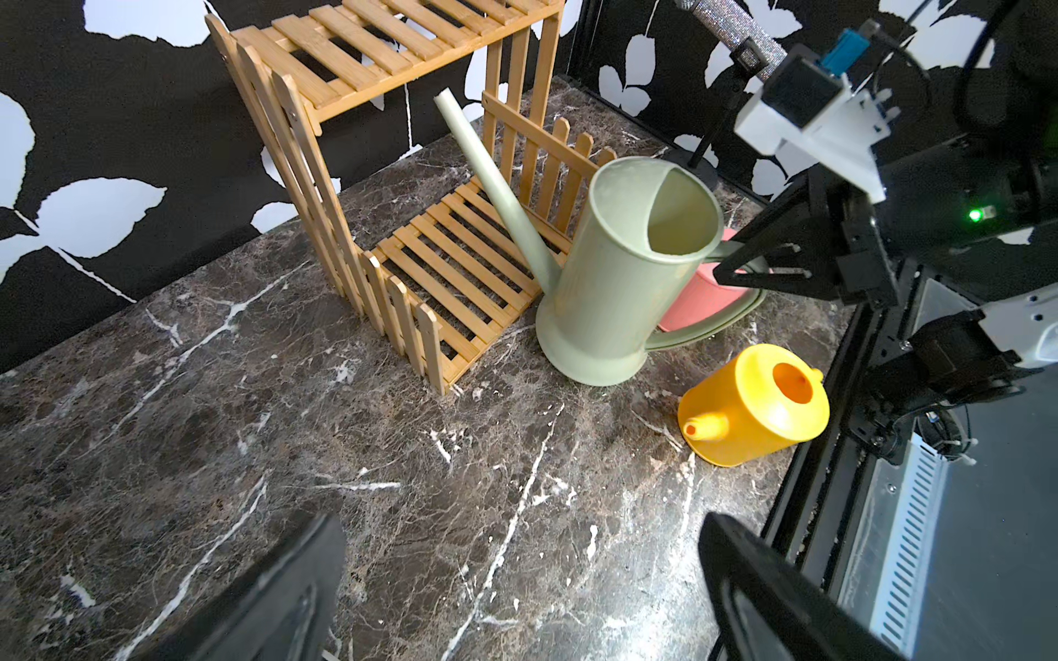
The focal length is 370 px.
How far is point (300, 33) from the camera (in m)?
0.28
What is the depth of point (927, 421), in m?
0.50
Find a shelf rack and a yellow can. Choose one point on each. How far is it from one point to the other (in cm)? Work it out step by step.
Shelf rack: at (367, 51), depth: about 27.7 cm
Yellow can: at (755, 409), depth: about 35.1 cm
Difference in the image plane: about 43.1 cm
Depth difference = 35.1 - 27.7 = 7.4 cm
Straight-line distance = sqrt(difference in the image plane^2 + depth difference^2) = sqrt(43.1^2 + 7.4^2) = 43.7 cm
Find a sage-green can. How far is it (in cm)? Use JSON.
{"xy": [619, 287], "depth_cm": 31.9}
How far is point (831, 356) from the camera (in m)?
0.54
